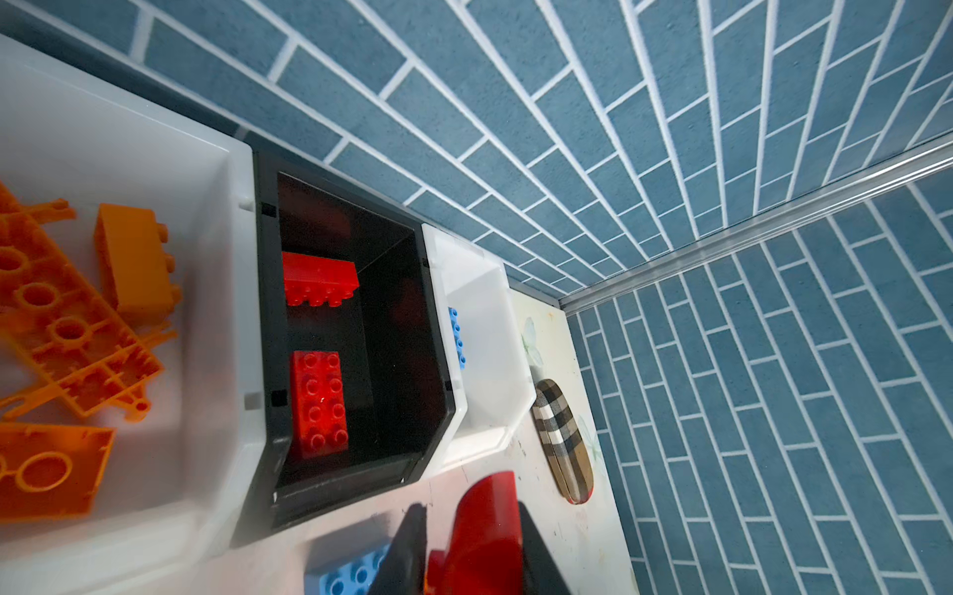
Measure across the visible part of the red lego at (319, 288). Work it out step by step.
Real size: about 3.3 cm
Edge pixels: (319, 305), (320, 257)
Size in the image = sqrt((320 - 319)^2 + (305 - 257)^2) = 48 px
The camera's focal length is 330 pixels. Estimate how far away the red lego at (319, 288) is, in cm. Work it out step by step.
Depth = focal length * real size / size in the image = 330 * 3.3 / 48 = 22.7 cm
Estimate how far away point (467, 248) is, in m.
0.31
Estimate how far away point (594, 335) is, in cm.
71.7
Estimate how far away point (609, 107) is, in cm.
30.0
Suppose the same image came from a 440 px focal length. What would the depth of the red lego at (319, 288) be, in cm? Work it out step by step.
Depth = focal length * real size / size in the image = 440 * 3.3 / 48 = 30.2 cm
